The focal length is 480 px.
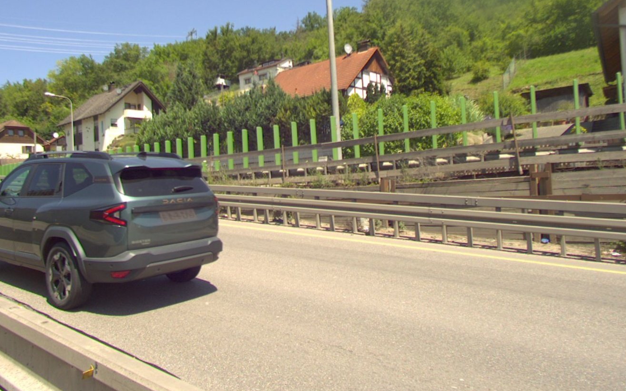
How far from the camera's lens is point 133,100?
66.3 meters

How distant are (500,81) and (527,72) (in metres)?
2.26

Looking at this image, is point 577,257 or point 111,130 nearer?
point 577,257

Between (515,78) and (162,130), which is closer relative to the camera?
(162,130)

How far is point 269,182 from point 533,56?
2137 inches

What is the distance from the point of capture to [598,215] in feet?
29.1

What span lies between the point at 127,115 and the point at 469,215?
6131cm

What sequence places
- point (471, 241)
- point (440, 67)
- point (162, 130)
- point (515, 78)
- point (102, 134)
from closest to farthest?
point (471, 241) < point (162, 130) < point (440, 67) < point (515, 78) < point (102, 134)

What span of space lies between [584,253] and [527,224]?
1.04 meters

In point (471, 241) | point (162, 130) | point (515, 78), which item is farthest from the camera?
point (515, 78)

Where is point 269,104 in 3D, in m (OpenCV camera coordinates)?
(-2.18, -4.37, 23.11)

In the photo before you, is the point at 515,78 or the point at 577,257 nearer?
the point at 577,257

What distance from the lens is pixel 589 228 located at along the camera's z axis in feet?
26.8

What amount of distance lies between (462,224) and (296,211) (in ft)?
19.1

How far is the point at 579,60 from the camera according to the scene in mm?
43037

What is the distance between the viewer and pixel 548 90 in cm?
3284

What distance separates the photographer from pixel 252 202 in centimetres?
373

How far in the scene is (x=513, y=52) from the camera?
51.4 m

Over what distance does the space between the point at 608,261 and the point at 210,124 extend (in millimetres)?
21418

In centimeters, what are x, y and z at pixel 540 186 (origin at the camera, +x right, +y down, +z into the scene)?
(420, -20, 943)

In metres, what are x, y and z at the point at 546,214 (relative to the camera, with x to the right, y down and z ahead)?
(3.86, 0.28, 8.49)

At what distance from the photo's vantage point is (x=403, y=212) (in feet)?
32.4

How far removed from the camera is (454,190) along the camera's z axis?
1024 centimetres
